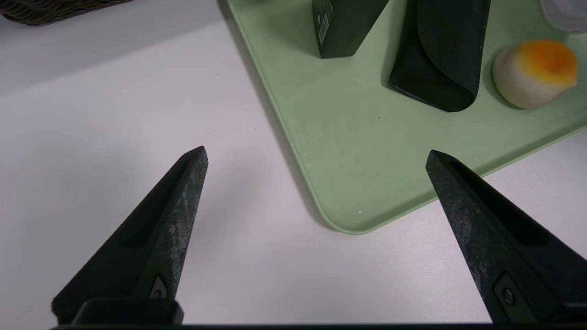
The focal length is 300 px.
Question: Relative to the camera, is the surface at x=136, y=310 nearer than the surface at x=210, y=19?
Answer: yes

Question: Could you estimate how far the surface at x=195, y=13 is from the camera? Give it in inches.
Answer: about 10.6 in

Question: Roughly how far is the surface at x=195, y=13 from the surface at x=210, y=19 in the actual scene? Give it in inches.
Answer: about 0.6 in

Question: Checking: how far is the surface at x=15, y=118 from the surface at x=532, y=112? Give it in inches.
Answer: about 18.4 in

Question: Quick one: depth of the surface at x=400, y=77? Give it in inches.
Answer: about 10.3 in

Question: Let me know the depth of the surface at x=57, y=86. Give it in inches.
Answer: about 9.8 in

